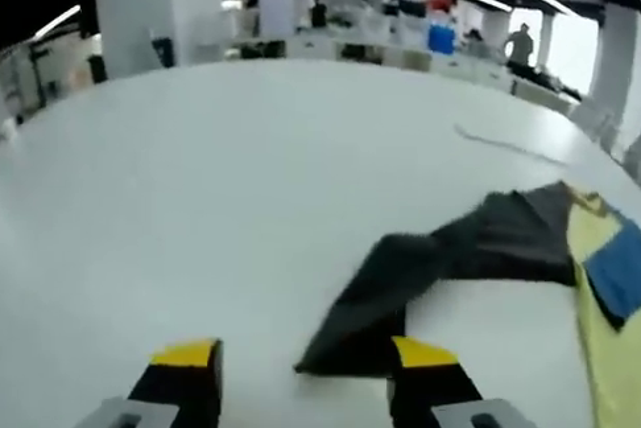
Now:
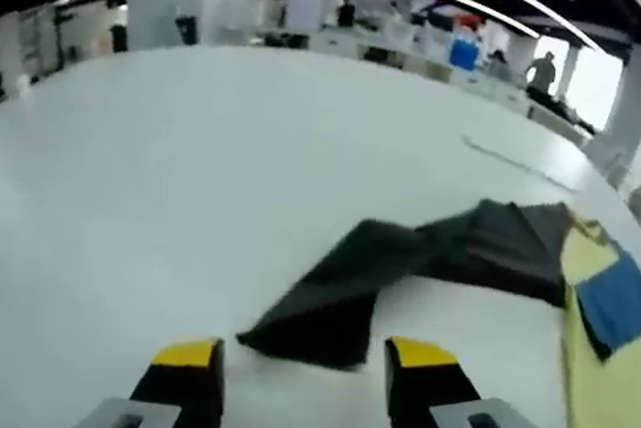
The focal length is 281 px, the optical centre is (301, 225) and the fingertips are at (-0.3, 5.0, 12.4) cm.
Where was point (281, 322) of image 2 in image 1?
[328, 347]
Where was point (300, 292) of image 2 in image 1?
[338, 315]
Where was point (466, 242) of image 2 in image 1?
[478, 239]
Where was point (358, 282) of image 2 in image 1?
[388, 297]
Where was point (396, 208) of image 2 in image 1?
[406, 215]
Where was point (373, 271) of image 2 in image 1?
[400, 284]
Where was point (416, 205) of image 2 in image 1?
[423, 208]
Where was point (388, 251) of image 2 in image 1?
[410, 262]
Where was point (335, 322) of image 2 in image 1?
[374, 339]
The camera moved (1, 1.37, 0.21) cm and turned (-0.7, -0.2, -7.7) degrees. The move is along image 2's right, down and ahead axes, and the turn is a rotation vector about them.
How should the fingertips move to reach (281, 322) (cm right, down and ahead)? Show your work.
In image 1: (328, 347)
Lens distortion: too large to triangulate
Depth by eye ≈ 13.9 cm
Right of the camera ≈ -1.1 cm
Down from the camera ≈ 5.1 cm
From the fingertips = (right, down, depth) − fingertips = (-1.1, 5.1, 13.9) − (-0.3, 5.0, 12.4) = (-0.8, 0.1, 1.5) cm
Would the fingertips close on that exact spot? maybe
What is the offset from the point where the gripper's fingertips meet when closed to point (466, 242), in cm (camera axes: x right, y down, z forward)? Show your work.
In image 1: (478, 239)
Lens distortion: too large to triangulate
Depth by eye ≈ 19.5 cm
Right of the camera ≈ 13.0 cm
Down from the camera ≈ 1.4 cm
From the fingertips = (right, down, depth) − fingertips = (13.0, 1.4, 19.5) − (-0.3, 5.0, 12.4) = (13.3, -3.6, 7.1) cm
Would the fingertips close on that exact spot? no
